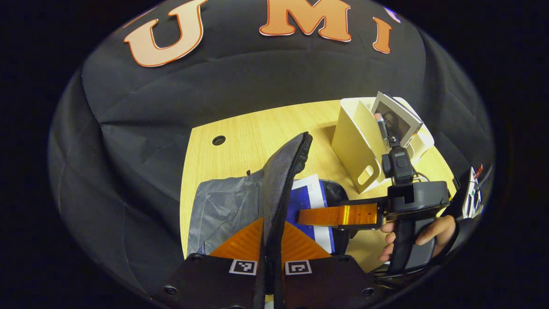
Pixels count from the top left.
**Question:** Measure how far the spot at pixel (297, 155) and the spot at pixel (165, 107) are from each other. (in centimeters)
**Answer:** Roughly 58.4 cm.

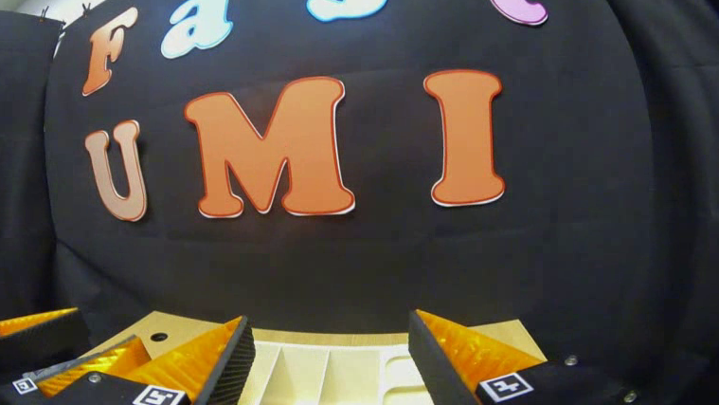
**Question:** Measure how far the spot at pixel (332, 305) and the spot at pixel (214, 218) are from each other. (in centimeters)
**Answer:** Roughly 37.2 cm.

